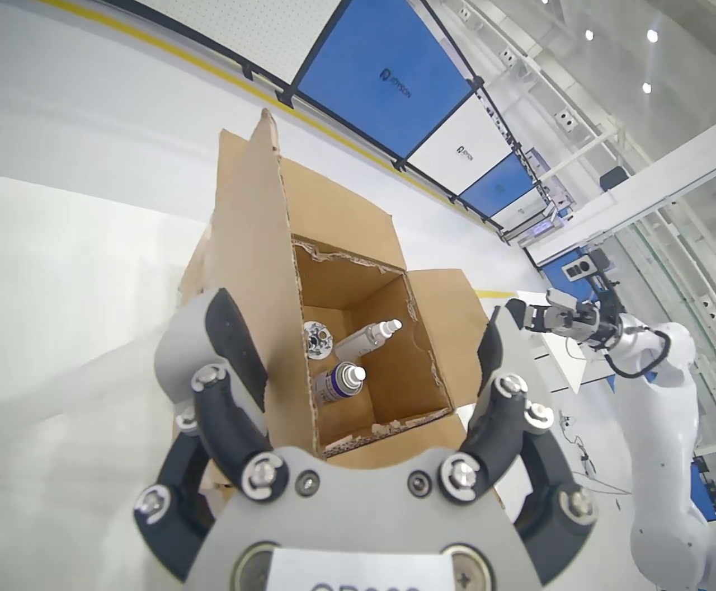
### Give an estimate of the distance between the spray can located at 339,380 and the spot at pixel 461,249.
It's about 322 cm.

### what is distance of the spray can located at 339,380 to the camera
35 cm.

### The slim white bottle located at 367,338 is how far from the camera?
I'd estimate 42 cm.

### Looking at this photo, what's the depth of the spot at pixel 601,481?
274 cm or so.

### What's nearer the camera in this picture, the spot at pixel 549,152 or the spot at pixel 428,484?
That would be the spot at pixel 428,484.

### the spot at pixel 589,123 or the spot at pixel 386,172 nearer to camera
The spot at pixel 386,172 is nearer.

### Which one is more distant from the lens: the spot at pixel 631,298 or the spot at pixel 461,249?
My answer is the spot at pixel 631,298.

